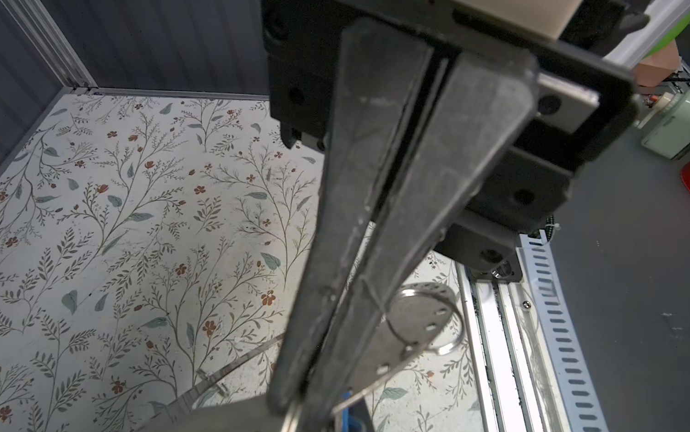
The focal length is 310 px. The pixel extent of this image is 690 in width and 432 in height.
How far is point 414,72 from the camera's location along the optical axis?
0.246 feet

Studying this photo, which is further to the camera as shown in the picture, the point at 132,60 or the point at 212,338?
the point at 132,60

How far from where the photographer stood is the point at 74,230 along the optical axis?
435 mm

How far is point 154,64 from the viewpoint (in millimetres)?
639

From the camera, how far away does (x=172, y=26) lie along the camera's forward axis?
1.900 ft

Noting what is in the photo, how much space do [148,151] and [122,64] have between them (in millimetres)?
251

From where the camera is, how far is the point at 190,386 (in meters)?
0.331

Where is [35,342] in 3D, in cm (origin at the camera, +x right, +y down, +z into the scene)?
(-36.5, 13.9, 35.0)

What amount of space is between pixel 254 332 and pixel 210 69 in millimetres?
519

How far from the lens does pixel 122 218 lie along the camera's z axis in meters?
0.448

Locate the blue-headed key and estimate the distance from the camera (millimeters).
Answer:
(345, 429), 77 millimeters

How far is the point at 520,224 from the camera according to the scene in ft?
0.356

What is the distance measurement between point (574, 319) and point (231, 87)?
70.8 cm

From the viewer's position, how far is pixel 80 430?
304 millimetres

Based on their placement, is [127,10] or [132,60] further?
[132,60]

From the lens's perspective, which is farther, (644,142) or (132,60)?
(132,60)

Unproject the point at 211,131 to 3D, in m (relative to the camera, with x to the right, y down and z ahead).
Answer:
(-0.238, -0.138, 0.554)

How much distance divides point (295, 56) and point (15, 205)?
599mm
